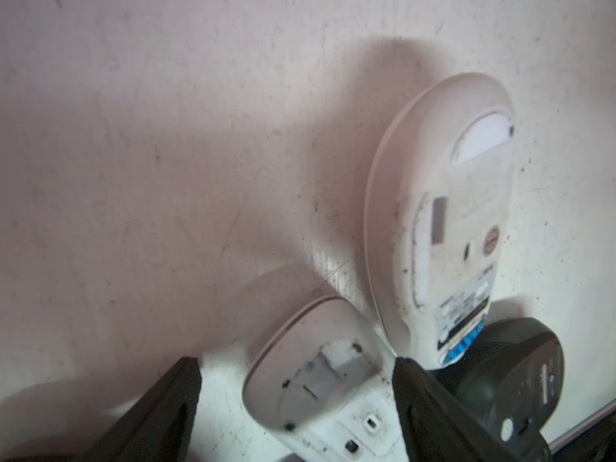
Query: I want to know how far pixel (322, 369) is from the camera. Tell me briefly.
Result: Maybe 0.10 m.
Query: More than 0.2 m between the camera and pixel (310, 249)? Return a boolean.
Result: false
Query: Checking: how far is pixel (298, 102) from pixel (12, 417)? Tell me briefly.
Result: Straight line: 0.14 m.
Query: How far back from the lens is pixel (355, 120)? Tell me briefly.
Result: 0.10 m from the camera.
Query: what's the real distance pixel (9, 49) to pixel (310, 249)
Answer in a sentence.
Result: I get 0.10 m.
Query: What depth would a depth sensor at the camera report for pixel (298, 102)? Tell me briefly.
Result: Around 0.09 m.
